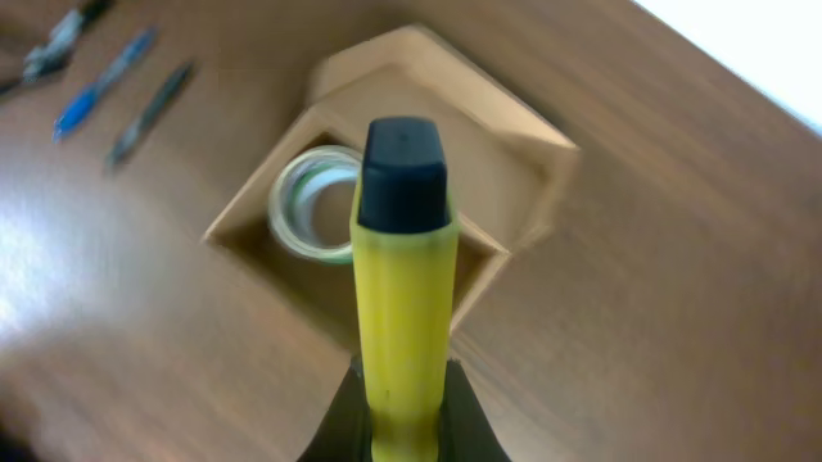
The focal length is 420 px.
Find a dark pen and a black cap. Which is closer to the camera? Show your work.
Dark pen: at (141, 126), depth ≈ 43.2 cm
Black cap: at (403, 181), depth ≈ 5.5 cm
Depths: 5.5 < 43.2
Closer to the camera: black cap
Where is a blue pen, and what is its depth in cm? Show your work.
Location: (84, 103)
Edge pixels: (53, 137), (153, 29)
Apparent span = √((153 - 53)² + (137 - 29)²) = 147 px
Real span ≈ 15.5 cm
Depth = focal length × real span / apparent span = 420 × 15.5 / 147 = 44.3 cm
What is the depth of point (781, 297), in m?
0.41
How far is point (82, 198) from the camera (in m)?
0.42
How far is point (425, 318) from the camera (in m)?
0.06
